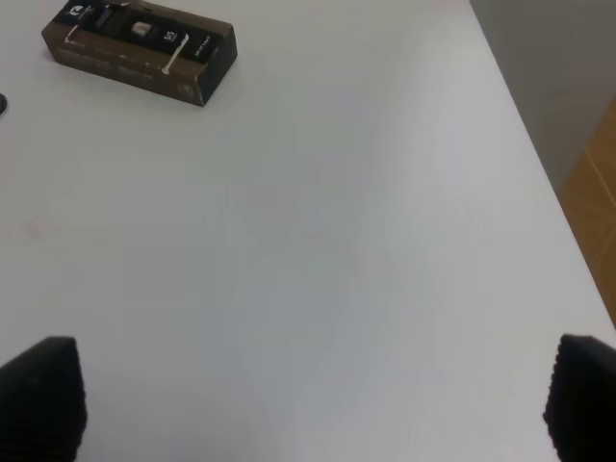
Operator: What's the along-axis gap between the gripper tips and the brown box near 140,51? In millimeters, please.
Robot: Looks like 401 mm.
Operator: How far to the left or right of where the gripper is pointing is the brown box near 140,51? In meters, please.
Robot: I'd say 0.139 m to the left.
